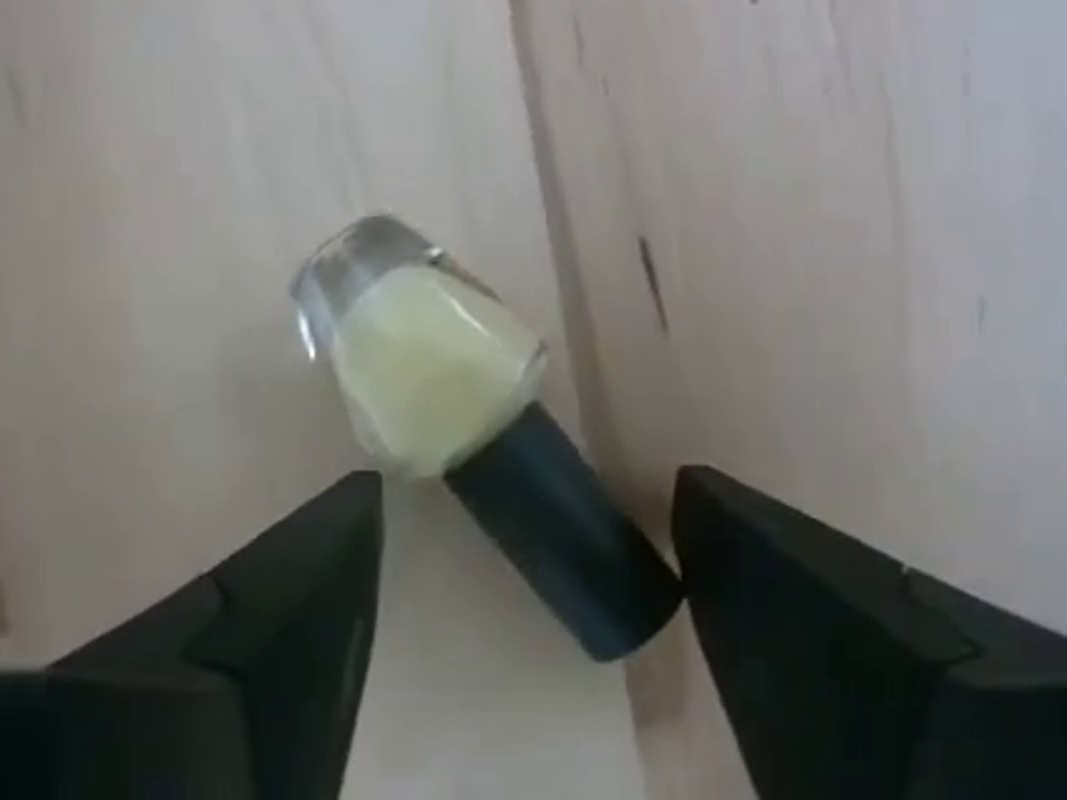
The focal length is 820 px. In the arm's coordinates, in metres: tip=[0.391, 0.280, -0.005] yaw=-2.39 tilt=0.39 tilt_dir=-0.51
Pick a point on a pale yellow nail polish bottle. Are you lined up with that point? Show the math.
Pale yellow nail polish bottle: at (418, 361)
Going straight down, the gripper lands at: (538, 497)
Offset right in the image ≈ -0.013 m
Offset up in the image ≈ 0.019 m
Image right, in the arm's axes = (cos(yaw), sin(yaw)) = (cos(-2.39), sin(-2.39)) = (-0.731, -0.683)
Image up, in the arm's axes = (-sin(yaw), cos(yaw)) = (0.683, -0.731)
Move = offset right × image right + offset up × image up = -0.013 × (-0.731, -0.683) + 0.019 × (0.683, -0.731) = (0.022, -0.005) m
Target = tip + move = (0.391, 0.280) + (0.022, -0.005) = (0.413, 0.275) m
Length of the move = √(0.022² + (-0.005)²) = 0.023 m
Lined up (within 0.02 m)? 0.023 ≥ 0.02, so no
